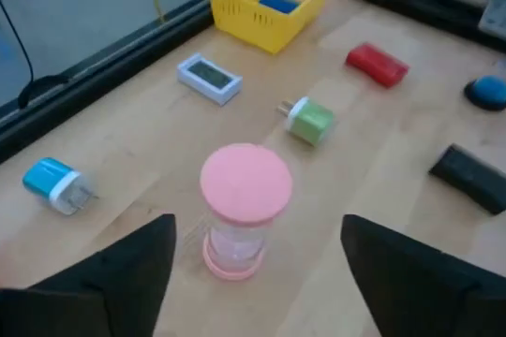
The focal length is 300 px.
Prompt: What length does the red block seen at x=368, y=59 have (mm)? A rough figure will do. Reply in plain English.
Response: Around 63 millimeters long.

Prompt: What's the depth of the red block seen at x=368, y=59 in this frame (mm)? A rough figure will do. Reply in plain English.
Response: Maybe 345 millimeters.

